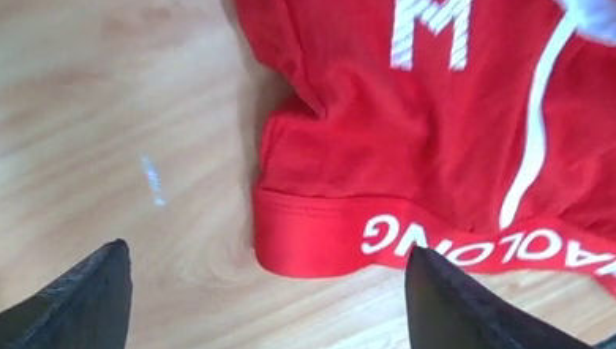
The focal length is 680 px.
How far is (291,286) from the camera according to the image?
297 millimetres

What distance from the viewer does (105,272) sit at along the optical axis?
123 millimetres

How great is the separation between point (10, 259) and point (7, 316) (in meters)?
0.159

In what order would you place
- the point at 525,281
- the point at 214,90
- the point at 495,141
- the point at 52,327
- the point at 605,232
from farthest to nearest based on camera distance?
the point at 525,281
the point at 605,232
the point at 495,141
the point at 214,90
the point at 52,327

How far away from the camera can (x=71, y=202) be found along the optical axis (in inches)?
9.55

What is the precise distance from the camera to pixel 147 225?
0.258 meters

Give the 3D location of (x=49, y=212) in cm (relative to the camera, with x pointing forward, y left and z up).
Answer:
(24.1, 9.3, -1.4)

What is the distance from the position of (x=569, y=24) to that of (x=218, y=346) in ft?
0.639

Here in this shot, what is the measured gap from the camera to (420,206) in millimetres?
289

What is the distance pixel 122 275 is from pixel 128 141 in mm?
111

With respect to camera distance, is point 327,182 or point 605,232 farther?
point 605,232

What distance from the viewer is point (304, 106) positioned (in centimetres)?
24.9

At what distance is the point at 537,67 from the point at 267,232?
124mm

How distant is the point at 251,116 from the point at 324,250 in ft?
0.202

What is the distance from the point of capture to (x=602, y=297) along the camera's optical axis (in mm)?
380

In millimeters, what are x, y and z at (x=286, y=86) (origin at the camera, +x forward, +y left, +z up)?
(254, 8, 33)

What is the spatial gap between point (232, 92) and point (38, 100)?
67 millimetres

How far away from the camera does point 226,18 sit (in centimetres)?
23.4

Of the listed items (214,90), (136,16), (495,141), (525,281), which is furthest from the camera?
(525,281)

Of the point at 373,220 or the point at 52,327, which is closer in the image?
the point at 52,327

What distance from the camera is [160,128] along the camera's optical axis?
243 millimetres

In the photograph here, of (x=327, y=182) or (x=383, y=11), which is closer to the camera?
(x=383, y=11)

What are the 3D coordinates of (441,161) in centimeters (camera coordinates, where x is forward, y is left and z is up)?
(26.8, -5.1, 0.5)
